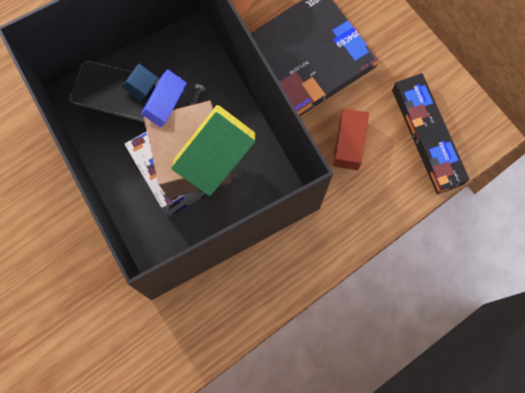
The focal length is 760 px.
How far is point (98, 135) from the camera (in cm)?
122.5
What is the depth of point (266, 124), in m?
1.231
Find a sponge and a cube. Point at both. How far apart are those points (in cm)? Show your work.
Sponge: at (213, 151), depth ≈ 99.7 cm
Cube: at (139, 82), depth ≈ 111.9 cm
Difference in the image plane ≈ 16.0 cm
Depth difference = 111.9 - 99.7 = 12.2 cm
Distance = √(difference in the image plane² + depth difference²) = √(16.0² + 12.2²) = 20.1 cm
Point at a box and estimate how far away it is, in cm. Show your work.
Pixel: (430, 133)
Opposite edges: (406, 78), (453, 188)
Size in pixels = √((453 - 406)² + (188 - 78)²) = 120 px
Physical size ≈ 19.3 cm
Depth = focal length × physical size / size in pixels = 760 × 19.3 / 120 = 122.2 cm
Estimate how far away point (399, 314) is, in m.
1.992
